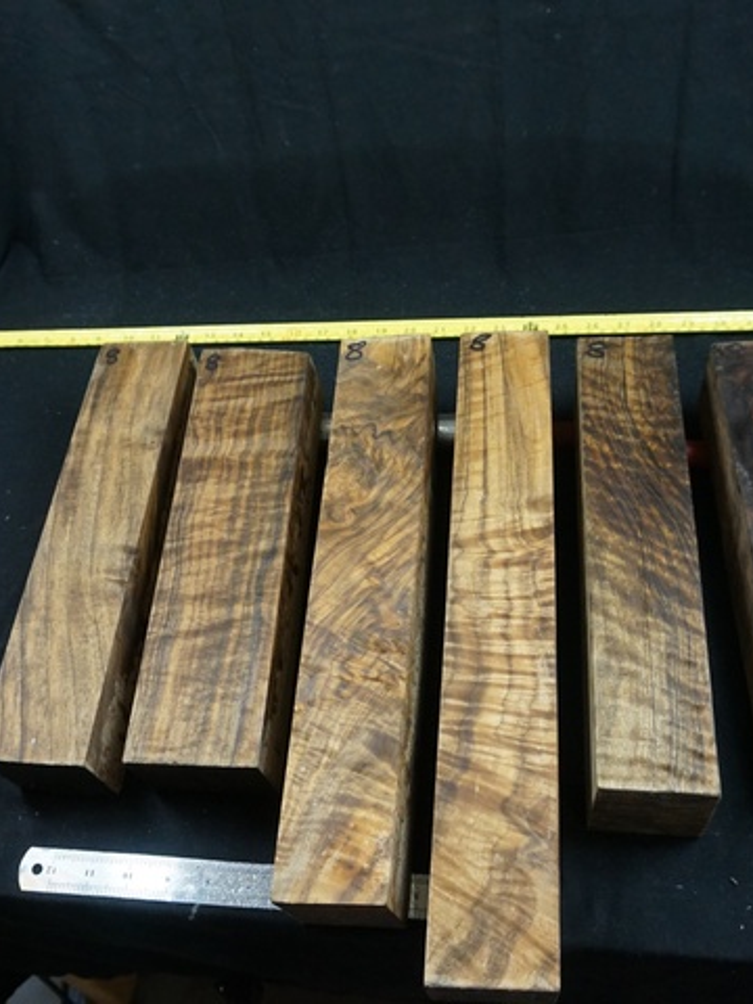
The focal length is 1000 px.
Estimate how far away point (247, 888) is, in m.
0.606
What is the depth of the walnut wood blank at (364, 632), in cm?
66.2
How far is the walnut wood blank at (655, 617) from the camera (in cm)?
65.2
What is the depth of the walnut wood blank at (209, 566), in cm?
69.7
